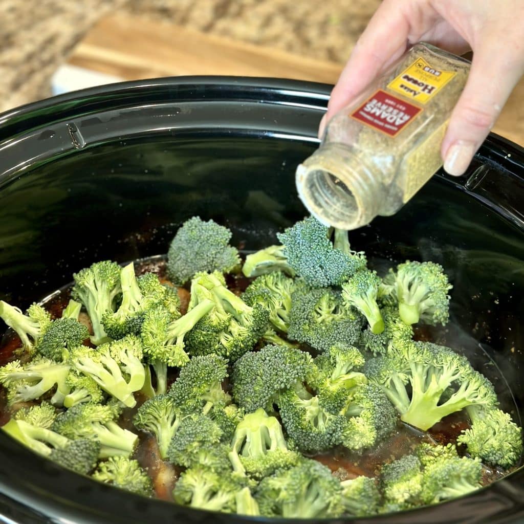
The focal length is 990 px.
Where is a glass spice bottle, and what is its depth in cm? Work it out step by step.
Pixel: (384, 140)
Endpoints: (320, 219), (453, 56)
Apparent size = √((453 - 320)² + (219 - 56)²) = 210 px
Actual size ≈ 10.2 cm
Depth = focal length × actual size / apparent size = 990 × 10.2 / 210 = 48.1 cm
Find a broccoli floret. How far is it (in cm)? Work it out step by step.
Pixel: (429, 383)
Endpoints: (364, 369), (496, 397)
Apparent size = √((496 - 364)² + (397 - 369)²) = 135 px
Actual size ≈ 7.4 cm
Depth = focal length × actual size / apparent size = 990 × 7.4 / 135 = 54.3 cm
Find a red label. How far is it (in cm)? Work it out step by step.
Pixel: (386, 112)
Endpoints: (352, 112), (416, 114)
Apparent size = √((416 - 352)² + (114 - 112)²) = 64 px
Actual size ≈ 3.1 cm
Depth = focal length × actual size / apparent size = 990 × 3.1 / 64 = 48.0 cm
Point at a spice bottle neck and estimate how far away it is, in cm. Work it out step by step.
Pixel: (339, 187)
Endpoints: (308, 157), (372, 218)
Apparent size = √((372 - 308)² + (218 - 157)²) = 88 px
Actual size ≈ 4.2 cm
Depth = focal length × actual size / apparent size = 990 × 4.2 / 88 = 47.2 cm
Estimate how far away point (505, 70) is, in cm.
46.4
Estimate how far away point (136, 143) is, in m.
0.581
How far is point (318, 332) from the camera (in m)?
0.566
